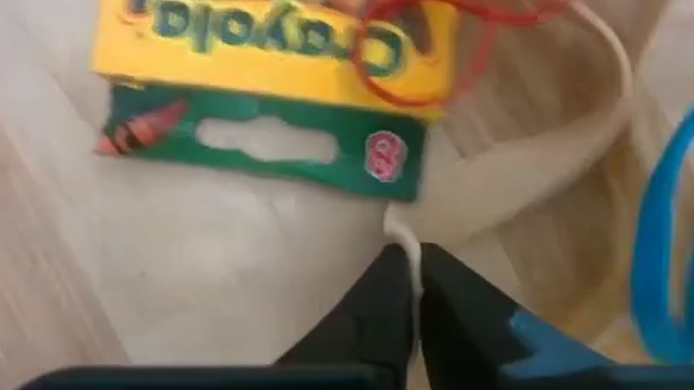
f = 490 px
Depth of the point at column 498, row 0 from the viewer? 10.7 cm.
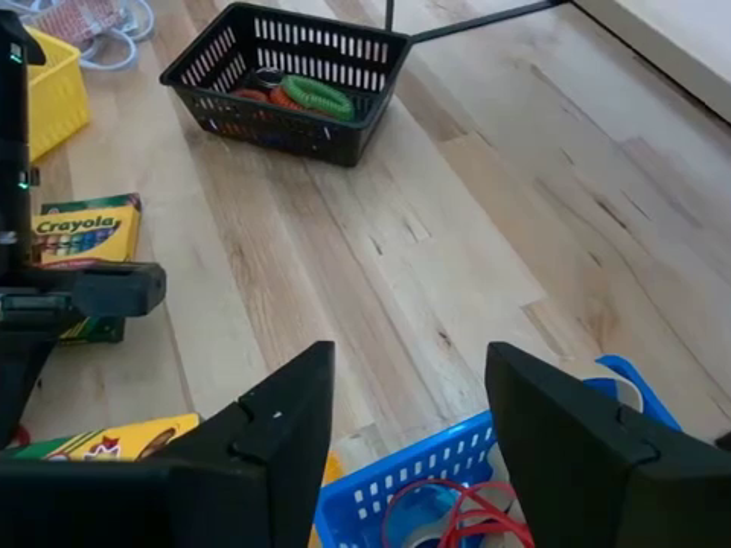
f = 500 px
Depth of the point at column 443, row 471 from the viewer? 22.1 cm.
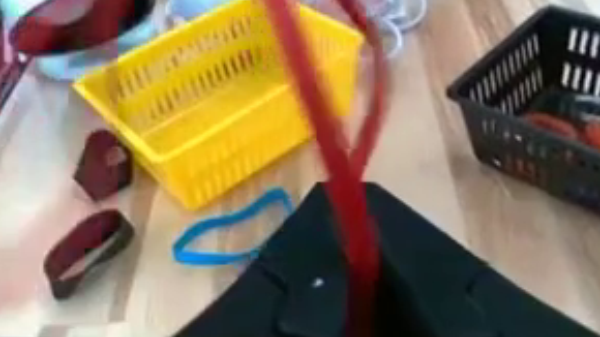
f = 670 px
Depth of the point at column 50, row 257 from the viewer? 36.5 cm.
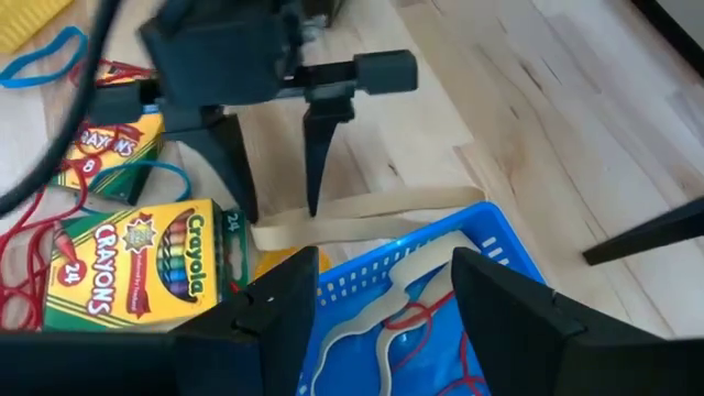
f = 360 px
Depth of the point at column 484, row 360 from the viewer? 8.5 cm.
